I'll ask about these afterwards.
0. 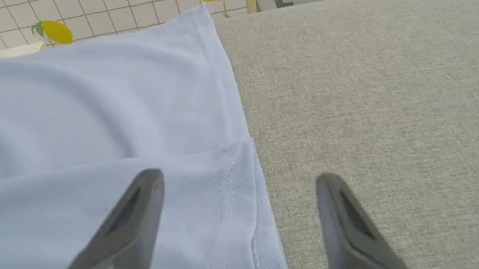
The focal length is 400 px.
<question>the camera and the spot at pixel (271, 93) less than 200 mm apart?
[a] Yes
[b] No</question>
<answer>[b]</answer>
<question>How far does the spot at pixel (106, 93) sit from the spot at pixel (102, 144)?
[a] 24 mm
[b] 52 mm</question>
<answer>[b]</answer>
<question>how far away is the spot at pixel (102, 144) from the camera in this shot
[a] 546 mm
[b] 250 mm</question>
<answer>[b]</answer>
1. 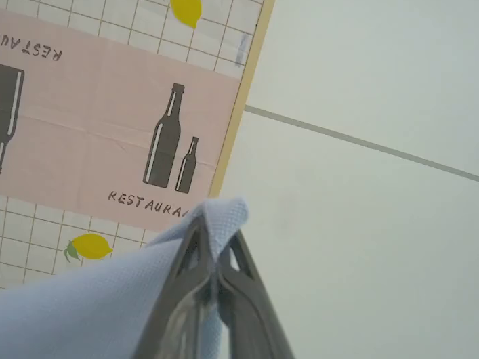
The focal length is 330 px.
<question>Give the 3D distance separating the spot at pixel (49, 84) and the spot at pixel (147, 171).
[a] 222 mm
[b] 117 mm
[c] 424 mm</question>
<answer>[a]</answer>
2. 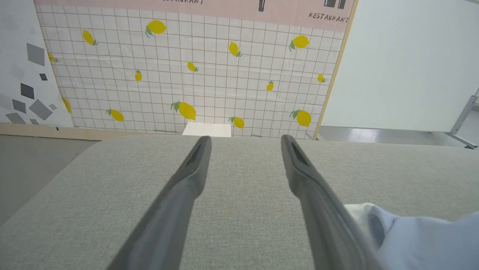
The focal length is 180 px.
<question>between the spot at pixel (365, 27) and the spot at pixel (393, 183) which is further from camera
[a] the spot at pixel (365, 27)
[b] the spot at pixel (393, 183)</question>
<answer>[a]</answer>
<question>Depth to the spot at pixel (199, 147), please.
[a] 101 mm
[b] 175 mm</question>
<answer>[a]</answer>
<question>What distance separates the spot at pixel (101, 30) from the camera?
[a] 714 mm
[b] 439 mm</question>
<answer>[a]</answer>
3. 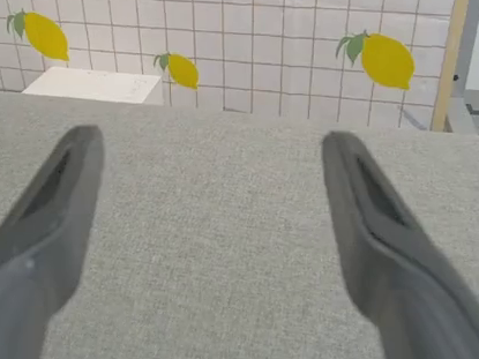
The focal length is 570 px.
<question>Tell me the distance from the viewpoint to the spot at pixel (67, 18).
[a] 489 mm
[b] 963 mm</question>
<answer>[b]</answer>
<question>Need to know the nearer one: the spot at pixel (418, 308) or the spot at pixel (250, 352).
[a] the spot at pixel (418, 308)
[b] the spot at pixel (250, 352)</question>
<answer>[a]</answer>
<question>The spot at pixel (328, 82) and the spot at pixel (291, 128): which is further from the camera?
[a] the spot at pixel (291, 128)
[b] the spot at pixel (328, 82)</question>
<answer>[b]</answer>
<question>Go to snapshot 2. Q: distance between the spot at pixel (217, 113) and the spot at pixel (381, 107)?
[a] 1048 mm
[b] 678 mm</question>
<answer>[a]</answer>
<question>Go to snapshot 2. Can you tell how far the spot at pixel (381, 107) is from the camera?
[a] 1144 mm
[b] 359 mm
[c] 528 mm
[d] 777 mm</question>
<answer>[a]</answer>
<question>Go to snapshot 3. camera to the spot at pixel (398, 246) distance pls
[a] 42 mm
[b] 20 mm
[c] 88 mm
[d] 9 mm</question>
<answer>[c]</answer>
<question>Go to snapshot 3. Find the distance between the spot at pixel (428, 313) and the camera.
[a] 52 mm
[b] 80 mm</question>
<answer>[b]</answer>
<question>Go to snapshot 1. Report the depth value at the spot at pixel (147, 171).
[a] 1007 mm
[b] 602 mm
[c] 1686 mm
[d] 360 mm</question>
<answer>[b]</answer>
